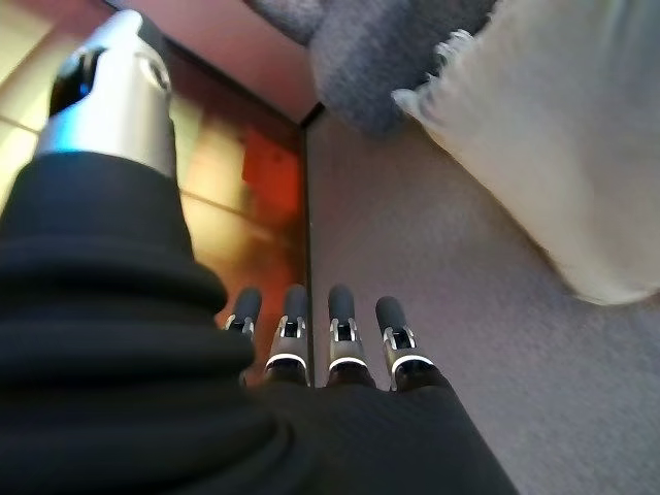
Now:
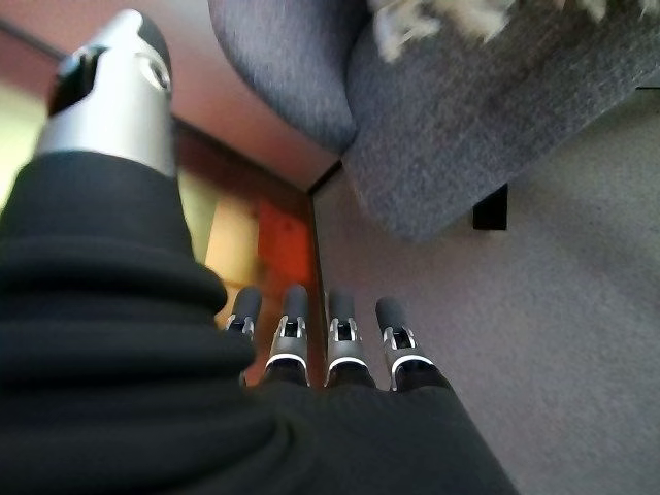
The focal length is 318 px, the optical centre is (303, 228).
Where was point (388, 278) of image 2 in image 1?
[370, 204]
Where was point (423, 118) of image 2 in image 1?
out of view
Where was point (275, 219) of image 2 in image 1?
[264, 148]
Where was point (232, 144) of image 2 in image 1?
[221, 67]
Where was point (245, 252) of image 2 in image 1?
[229, 176]
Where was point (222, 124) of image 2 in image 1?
[208, 42]
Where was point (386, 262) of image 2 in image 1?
[370, 188]
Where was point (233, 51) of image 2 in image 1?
out of view
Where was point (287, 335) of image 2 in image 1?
on the gripper
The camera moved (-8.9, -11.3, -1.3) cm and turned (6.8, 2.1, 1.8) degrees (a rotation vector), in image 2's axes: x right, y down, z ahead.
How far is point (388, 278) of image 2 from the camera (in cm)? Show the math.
Same point in image 1: (370, 204)
Lens distortion: small
Corrected for the turn = (370, 204) rotated by (-6.8, -2.1, -1.8) degrees = (358, 240)
Disparity in y = 240 - 278 = -38 px
Pixels from centre = 240 - 228 = 12 px
Depth = (focal length · move down - pixels from centre · move ahead) / disparity = (318 · (-11.3) - 12 · (-1.3)) / (-38) = (-3593.4 - (-15.6)) / (-38) = -3577.8 / (-38) = 94.2 cm
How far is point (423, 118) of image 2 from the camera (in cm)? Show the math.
Same point in image 1: out of view, so can't triangulate
Estimated depth ≈ 50.7 cm
